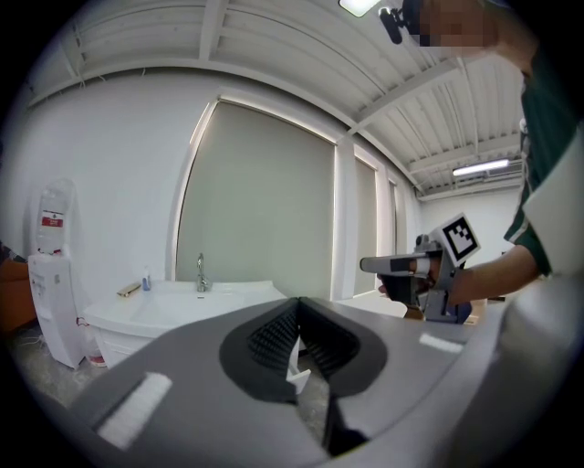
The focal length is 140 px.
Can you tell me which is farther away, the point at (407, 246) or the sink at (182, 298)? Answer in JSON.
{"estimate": "point at (407, 246)"}
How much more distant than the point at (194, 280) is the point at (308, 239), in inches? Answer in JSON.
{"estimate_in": 20.1}
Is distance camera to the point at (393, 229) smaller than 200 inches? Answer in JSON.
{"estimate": true}
